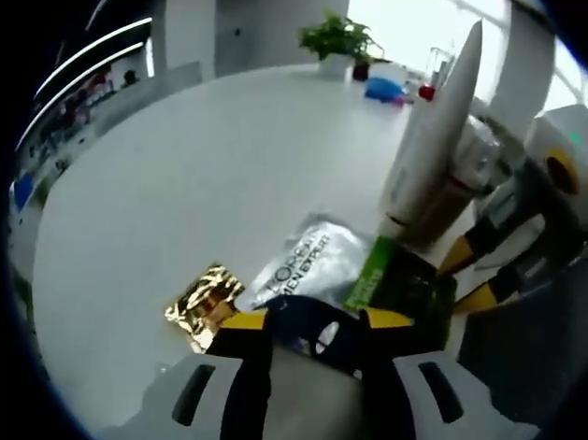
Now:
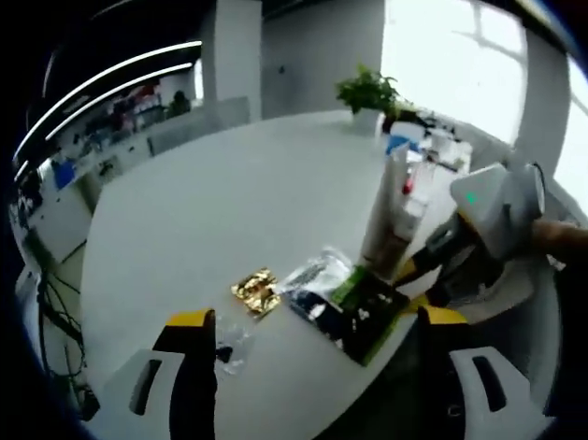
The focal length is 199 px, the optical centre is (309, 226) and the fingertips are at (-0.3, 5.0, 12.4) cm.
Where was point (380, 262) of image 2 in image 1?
[422, 224]
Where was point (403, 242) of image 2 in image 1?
[467, 191]
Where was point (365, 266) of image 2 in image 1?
[394, 236]
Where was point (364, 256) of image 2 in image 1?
[390, 217]
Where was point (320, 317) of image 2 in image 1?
[331, 343]
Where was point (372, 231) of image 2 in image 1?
[415, 176]
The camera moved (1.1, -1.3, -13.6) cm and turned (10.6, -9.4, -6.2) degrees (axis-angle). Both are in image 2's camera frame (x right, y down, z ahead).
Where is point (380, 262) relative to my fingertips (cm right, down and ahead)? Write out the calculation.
In image 1: (422, 224)
Lens distortion: large, but it has little effect on this depth
Corrected for the turn = (422, 224) rotated by (-10.6, 9.4, 6.2) degrees = (471, 279)
Disparity in x = 471 - 380 = 91 px
Pixels from centre = 471 - 309 = 162 px
Depth = (focal length * move right - pixels from centre * move ahead) / disparity = (199 * 1.1 - 162 * (-13.6)) / 91 = (218.9 - (-2203.2)) / 91 = 2422.1 / 91 = 26.6 cm
Right of the camera: about 10.2 cm
Down from the camera: about 5.1 cm
From the fingertips = (right, down, depth) - fingertips = (10.2, 5.1, 26.6) - (-0.3, 5.0, 12.4) = (10.5, 0.1, 14.2) cm
Between the fingers? no
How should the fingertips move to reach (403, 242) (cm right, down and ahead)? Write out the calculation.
In image 1: (467, 191)
Lens distortion: too large to triangulate
Depth: about 22.1 cm
Right of the camera: about 11.4 cm
Down from the camera: about 1.9 cm
From the fingertips = (right, down, depth) - fingertips = (11.4, 1.9, 22.1) - (-0.3, 5.0, 12.4) = (11.7, -3.1, 9.7) cm
Between the fingers? no
